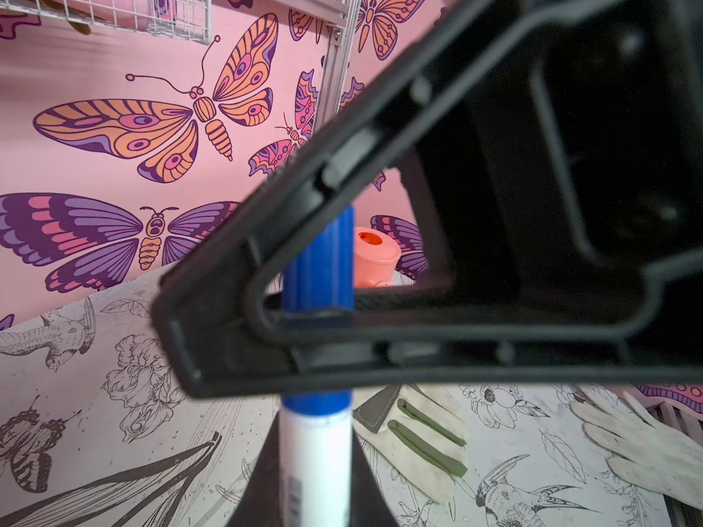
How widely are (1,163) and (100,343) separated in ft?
0.69

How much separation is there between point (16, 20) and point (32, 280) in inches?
10.45

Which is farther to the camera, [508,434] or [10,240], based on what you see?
[508,434]

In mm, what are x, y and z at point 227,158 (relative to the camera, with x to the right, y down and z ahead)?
(-223, -175, 501)

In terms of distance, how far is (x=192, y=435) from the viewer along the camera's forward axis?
289mm

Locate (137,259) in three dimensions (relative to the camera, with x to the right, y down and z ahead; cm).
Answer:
(-34.1, -0.6, 42.9)

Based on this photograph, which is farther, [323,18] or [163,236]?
[323,18]

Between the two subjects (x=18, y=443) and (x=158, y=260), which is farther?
(x=158, y=260)

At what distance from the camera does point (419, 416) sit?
38.2 centimetres

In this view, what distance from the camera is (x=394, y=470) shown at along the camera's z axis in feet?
1.08

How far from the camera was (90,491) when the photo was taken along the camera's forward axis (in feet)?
0.75

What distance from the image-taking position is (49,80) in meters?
0.27

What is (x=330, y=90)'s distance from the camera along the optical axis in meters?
0.63

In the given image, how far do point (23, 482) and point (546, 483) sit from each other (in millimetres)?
524

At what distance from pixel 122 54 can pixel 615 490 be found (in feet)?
2.48

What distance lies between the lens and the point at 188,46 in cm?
37.0

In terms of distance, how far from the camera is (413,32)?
1.755 feet
